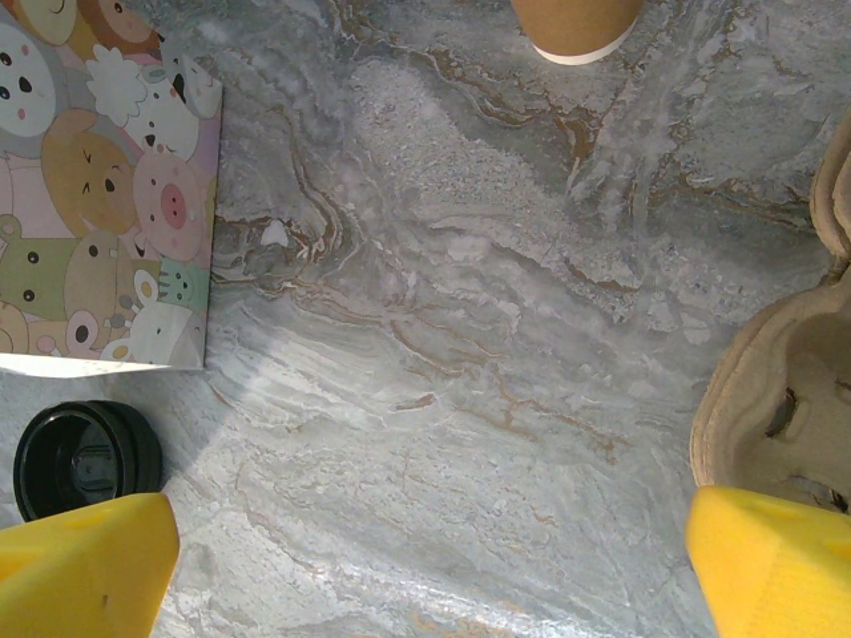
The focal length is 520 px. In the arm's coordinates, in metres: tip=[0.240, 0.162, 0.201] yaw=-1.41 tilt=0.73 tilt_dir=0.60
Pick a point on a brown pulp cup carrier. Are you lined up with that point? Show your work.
Brown pulp cup carrier: pixel (766, 404)
Going straight down, the gripper lands at: (561, 456)
Offset right in the image: about 0.081 m
Offset up in the image: about 0.021 m
Image right, in the arm's axes = (cos(yaw), sin(yaw)) = (cos(-1.41), sin(-1.41)) = (0.160, -0.987)
Image up, in the arm's axes = (-sin(yaw), cos(yaw)) = (0.987, 0.160)
Move = offset right * image right + offset up * image up = 0.081 * (0.160, -0.987) + 0.021 * (0.987, 0.160) = (0.034, -0.077) m
Goal = tip + move = (0.240, 0.162) + (0.034, -0.077) = (0.274, 0.085) m
Distance to move = sqrt(0.034^2 + (-0.077)^2) = 0.084 m
Lined up (within 0.02 m)? 0.084 >= 0.02, so no
